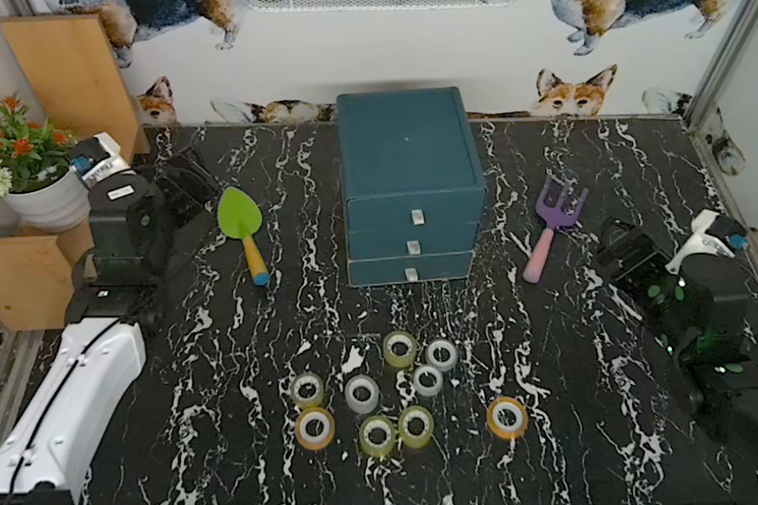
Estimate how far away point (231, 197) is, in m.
1.12
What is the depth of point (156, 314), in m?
0.62
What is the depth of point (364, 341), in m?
0.96
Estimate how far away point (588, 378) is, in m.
0.92
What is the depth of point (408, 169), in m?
0.87
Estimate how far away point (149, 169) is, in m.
1.18
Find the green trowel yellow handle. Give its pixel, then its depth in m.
(238, 215), 1.103 m
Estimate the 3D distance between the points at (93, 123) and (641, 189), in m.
0.97
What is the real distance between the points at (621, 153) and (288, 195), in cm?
61.7
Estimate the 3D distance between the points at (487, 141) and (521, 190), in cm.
12.7
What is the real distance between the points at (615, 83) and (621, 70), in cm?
2.7
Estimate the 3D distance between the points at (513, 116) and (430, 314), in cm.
48.8
